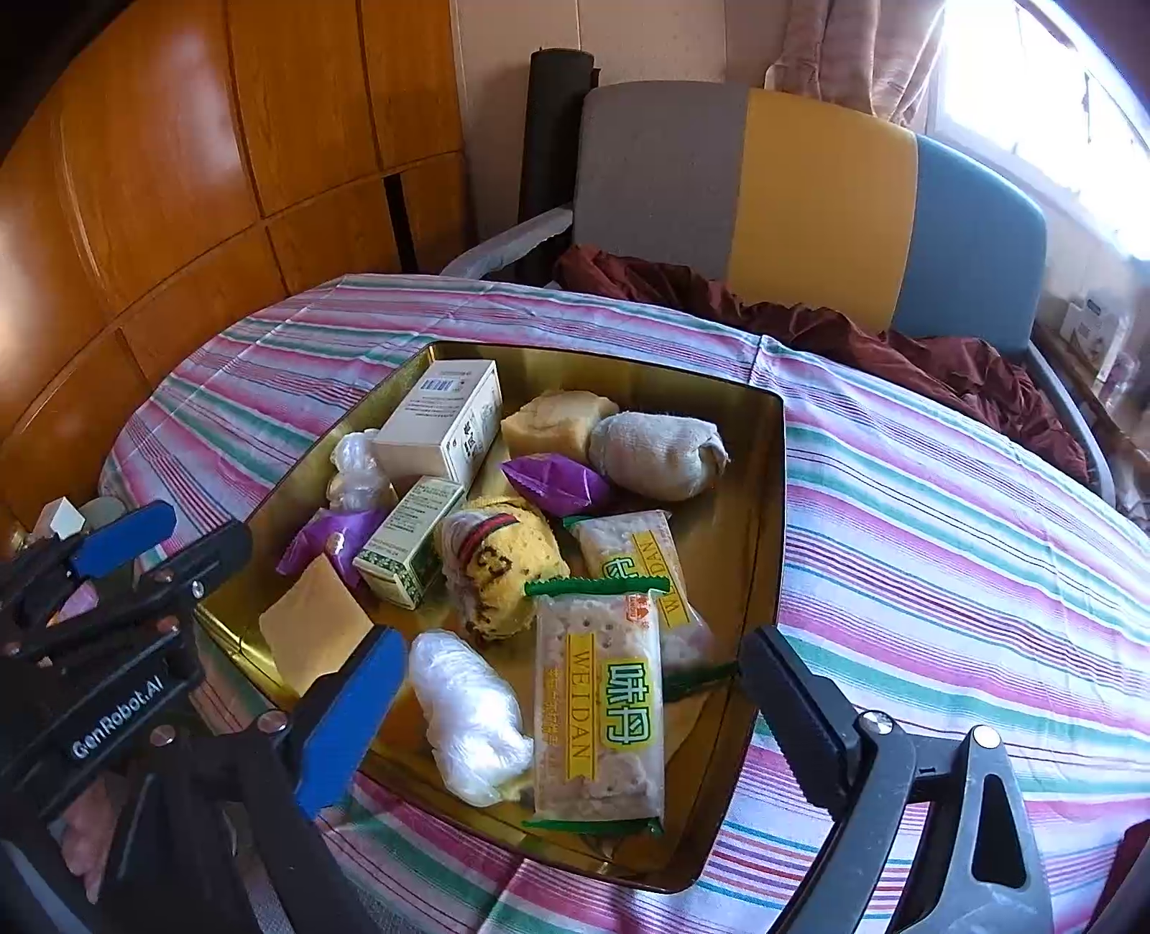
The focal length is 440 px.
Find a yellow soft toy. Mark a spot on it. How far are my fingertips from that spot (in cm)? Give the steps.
Where the fingertips would meet: pixel (576, 625), depth ~ 12.9 cm
Yellow soft toy: pixel (497, 546), depth ~ 18.6 cm
Ahead = object depth - fingertip depth = 18.6 - 12.9 = 5.7 cm
Right of the fingertips ~ -3.3 cm
Down from the fingertips ~ -1.8 cm
Distance = sqrt(ahead**2 + right**2 + down**2) = sqrt(5.7**2 + (-3.3)**2 + (-1.8)**2) = 6.8 cm
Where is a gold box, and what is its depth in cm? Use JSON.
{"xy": [728, 533], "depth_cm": 24.9}
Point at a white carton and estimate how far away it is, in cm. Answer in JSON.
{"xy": [440, 432], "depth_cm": 24.4}
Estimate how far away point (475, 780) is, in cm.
13.5
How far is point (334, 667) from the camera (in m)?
0.165
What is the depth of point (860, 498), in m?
0.265
